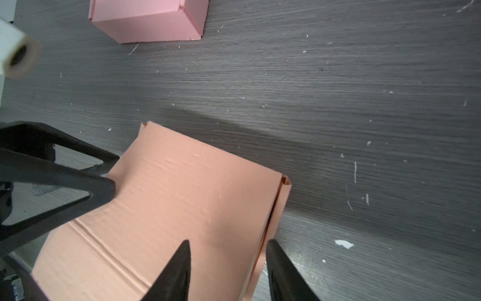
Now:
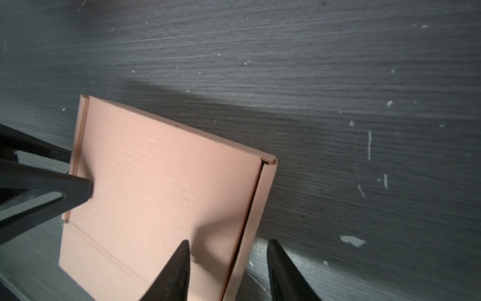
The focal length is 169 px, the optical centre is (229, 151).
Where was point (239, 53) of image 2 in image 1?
[258, 98]
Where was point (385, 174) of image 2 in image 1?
[366, 194]
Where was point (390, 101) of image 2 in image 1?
[369, 142]
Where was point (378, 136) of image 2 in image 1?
[361, 166]
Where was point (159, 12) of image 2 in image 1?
[197, 63]
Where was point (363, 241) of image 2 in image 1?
[352, 244]
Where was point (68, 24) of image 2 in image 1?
[119, 63]
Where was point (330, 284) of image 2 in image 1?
[327, 278]
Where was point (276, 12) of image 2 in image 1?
[287, 72]
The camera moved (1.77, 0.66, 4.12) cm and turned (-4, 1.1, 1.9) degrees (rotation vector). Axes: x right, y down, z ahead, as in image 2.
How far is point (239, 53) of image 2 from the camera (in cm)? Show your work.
Match in image 1: (258, 98)
Lens distortion: small, but non-square pixels can throw off triangulation
Estimated depth ≈ 13.0 cm
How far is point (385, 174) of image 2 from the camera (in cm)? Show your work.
Match in image 1: (366, 194)
Lens distortion: small
With the camera's turn undone = (366, 194) rotated by (4, -1.1, -1.9) degrees = (360, 177)
Shift in x = 360 - 385 = -25 px
Pixels from centre = 360 - 229 = 131 px
Depth = (focal length * move right - pixels from centre * move ahead) / shift = (169 * 1.77 - 131 * 4.12) / (-25) = (299.13 - 539.72) / (-25) = -240.59 / (-25) = 9.6 cm
